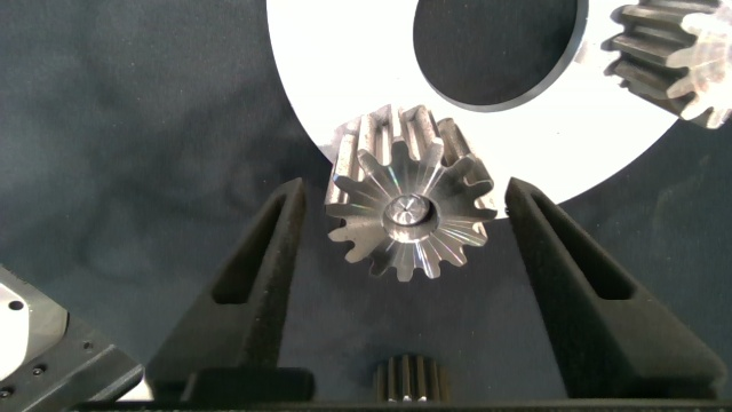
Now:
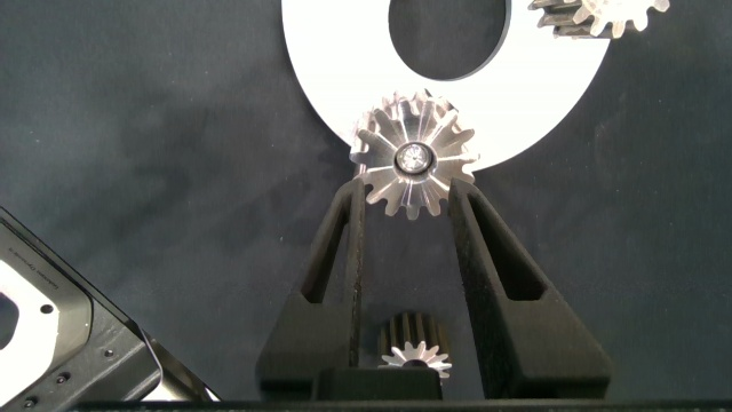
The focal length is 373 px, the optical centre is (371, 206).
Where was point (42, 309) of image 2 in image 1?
[11, 305]
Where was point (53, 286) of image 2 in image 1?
[21, 281]
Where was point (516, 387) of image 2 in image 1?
on the gripper
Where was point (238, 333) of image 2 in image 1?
hidden
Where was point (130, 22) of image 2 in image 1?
[76, 18]
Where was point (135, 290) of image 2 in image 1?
[106, 313]
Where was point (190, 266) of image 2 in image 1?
[167, 295]
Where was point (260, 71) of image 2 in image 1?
[248, 94]
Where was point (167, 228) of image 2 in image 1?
[139, 257]
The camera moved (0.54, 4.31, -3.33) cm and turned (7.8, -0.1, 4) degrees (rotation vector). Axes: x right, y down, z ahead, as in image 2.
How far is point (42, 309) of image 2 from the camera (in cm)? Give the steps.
Match in image 1: (11, 305)
Lens distortion: small
With the camera's turn undone = (11, 305) rotated by (-7.8, 0.1, -4) degrees = (3, 388)
Shift in y = 388 - 309 = 79 px
Pixels from centre = 388 - 206 = 182 px
Depth = (focal length · move down - pixels from centre · move ahead) / shift = (373 · 4.31 - 182 · (-3.33)) / 79 = (1607.63 - (-606.06)) / 79 = 2213.69 / 79 = 28.0 cm
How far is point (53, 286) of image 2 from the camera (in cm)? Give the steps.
Match in image 1: (21, 281)
Lens distortion: small
With the camera's turn undone = (21, 281) rotated by (-7.8, 0.1, -4) degrees = (15, 361)
Shift in y = 361 - 286 = 75 px
Pixels from centre = 361 - 206 = 155 px
Depth = (focal length · move down - pixels from centre · move ahead) / shift = (373 · 4.31 - 155 · (-3.33)) / 75 = (1607.63 - (-516.15)) / 75 = 2123.78 / 75 = 28.3 cm
